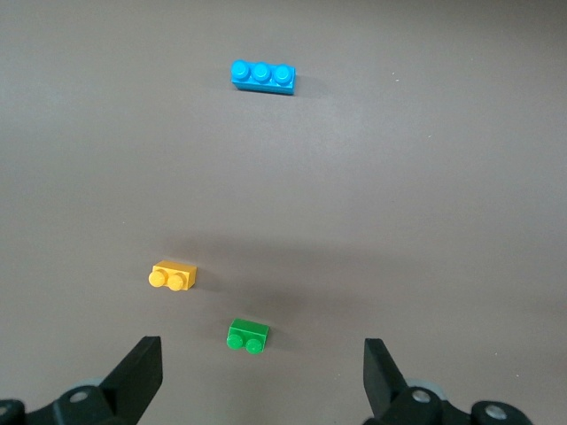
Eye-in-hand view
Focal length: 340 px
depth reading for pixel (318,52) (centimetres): 54
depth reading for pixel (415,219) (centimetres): 56
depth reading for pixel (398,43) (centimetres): 53
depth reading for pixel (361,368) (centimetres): 60
